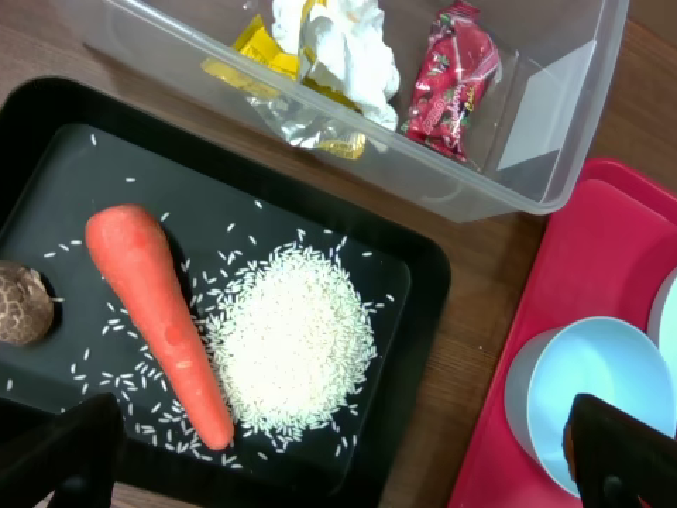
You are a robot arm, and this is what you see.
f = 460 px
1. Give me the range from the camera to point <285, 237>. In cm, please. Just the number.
30.4
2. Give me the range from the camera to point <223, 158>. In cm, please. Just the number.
28.1
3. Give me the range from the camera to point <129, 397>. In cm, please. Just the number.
27.1
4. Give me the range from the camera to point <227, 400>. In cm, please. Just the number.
28.3
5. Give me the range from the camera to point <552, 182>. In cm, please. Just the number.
25.4
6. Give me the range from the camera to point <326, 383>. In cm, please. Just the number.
29.9
